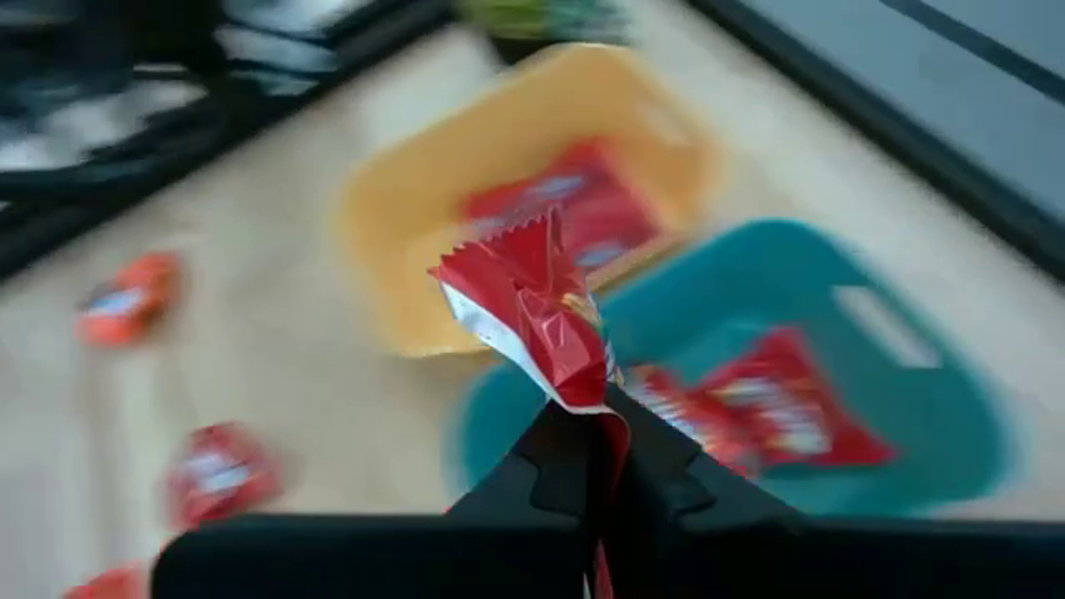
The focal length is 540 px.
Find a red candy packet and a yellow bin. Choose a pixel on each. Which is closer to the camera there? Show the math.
Red candy packet: pixel (771, 388), depth ≈ 27.6 cm
Yellow bin: pixel (583, 92), depth ≈ 35.2 cm
Depths: 27.6 < 35.2
Closer: red candy packet
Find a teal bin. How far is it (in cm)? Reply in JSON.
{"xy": [771, 277], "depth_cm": 28.0}
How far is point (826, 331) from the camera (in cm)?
27.1
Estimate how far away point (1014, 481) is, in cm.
25.7
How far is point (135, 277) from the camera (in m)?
0.397
